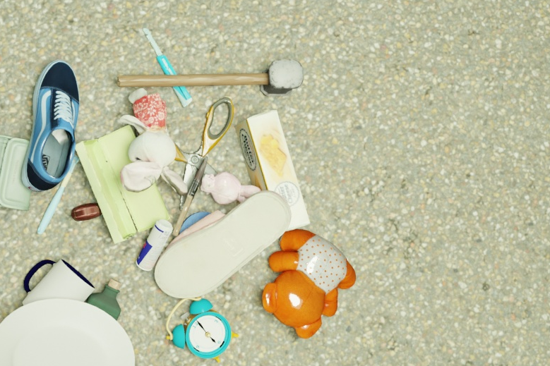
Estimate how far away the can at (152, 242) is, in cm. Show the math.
Opposite edges: (167, 220), (143, 270)
Actual span across the line of sight ≈ 9.8 cm
Span in pixels = √((167 − 143)² + (270 − 220)²) = 55 px
Focal length ≈ 650 px
Depth = focal length × actual span / span in pixels = 650 × 9.8 / 55 = 115.8 cm
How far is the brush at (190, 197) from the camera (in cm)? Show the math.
Opposite edges: (206, 157), (173, 236)
Actual span across the line of sight ≈ 15.0 cm
Span in pixels = √((206 − 173)² + (236 − 157)²) = 86 px
Depth = focal length × actual span / span in pixels = 650 × 15.0 / 86 = 113.4 cm
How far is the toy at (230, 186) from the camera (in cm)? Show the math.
Opposite edges: (204, 175), (248, 197)
Actual span across the line of sight ≈ 8.8 cm
Span in pixels = √((248 − 204)² + (197 − 175)²) = 49 px
Depth = focal length × actual span / span in pixels = 650 × 8.8 / 49 = 116.7 cm
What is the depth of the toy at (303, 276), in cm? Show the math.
Opposite edges: (330, 242), (279, 321)
Actual span across the line of sight ≈ 17.0 cm
Span in pixels = √((330 − 279)² + (321 − 242)²) = 94 px
Depth = focal length × actual span / span in pixels = 650 × 17.0 / 94 = 117.6 cm
